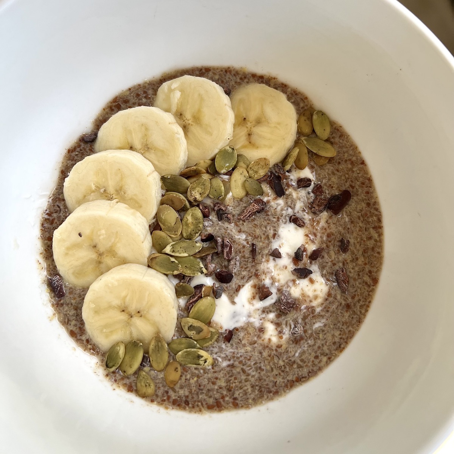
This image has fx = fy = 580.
> How much does the sliced banana at 115,181 measure along its longest side?
A. 1.8 cm
B. 3.1 cm
B. 3.1 cm
> Okay, and how long is the pumpkin seed at 194,358?
1.2 cm
> How long is the banana slice at 99,241, as best you can tell?
A. 1.5 cm
B. 14.7 cm
C. 3.2 cm
D. 6.9 cm
C. 3.2 cm
> please estimate depth for the pumpkin seed at 194,358
A. 19.2 cm
B. 5.9 cm
C. 10.6 cm
A. 19.2 cm
> Ignore everything else; how wide is the pumpkin seed at 194,358?
0.6 cm
